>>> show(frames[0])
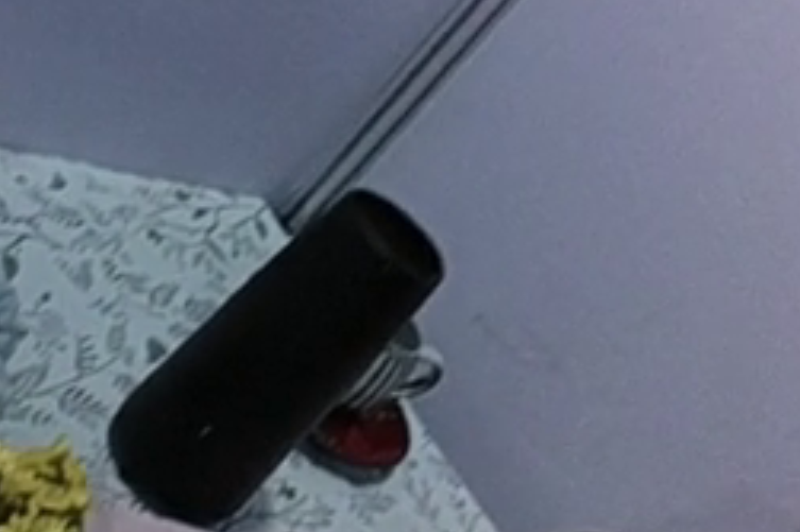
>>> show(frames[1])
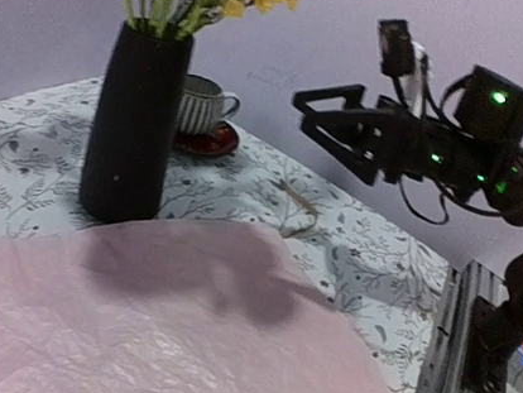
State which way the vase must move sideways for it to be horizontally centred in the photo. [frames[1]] right
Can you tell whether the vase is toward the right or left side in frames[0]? left
